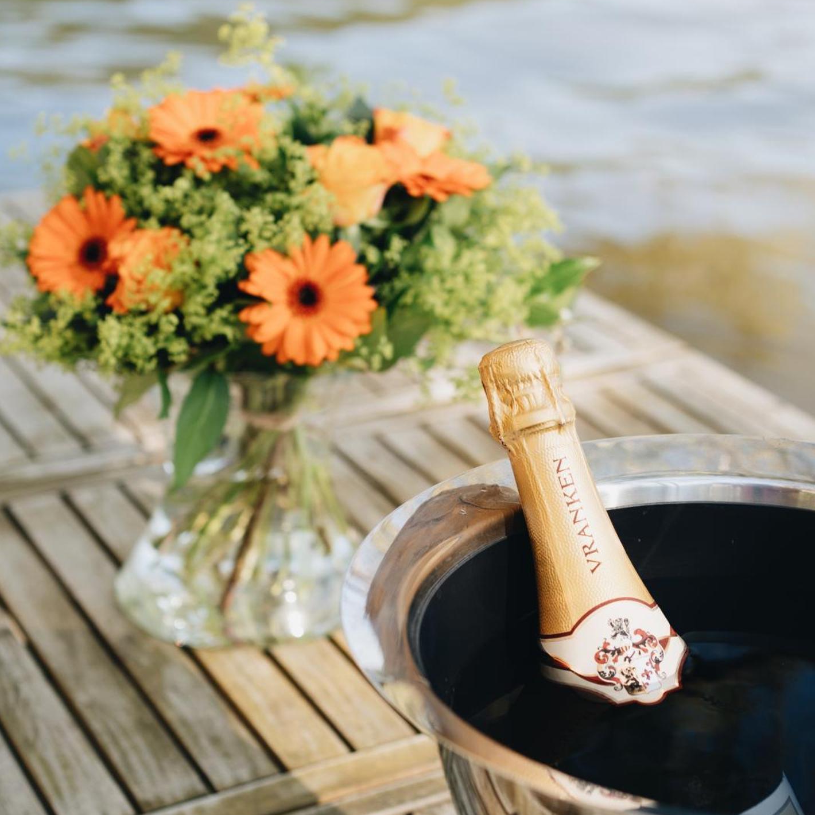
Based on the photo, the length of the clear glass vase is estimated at seven inches.
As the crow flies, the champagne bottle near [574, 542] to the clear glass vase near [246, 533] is seventeen inches.
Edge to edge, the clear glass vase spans five inches.
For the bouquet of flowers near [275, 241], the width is thirteen inches.
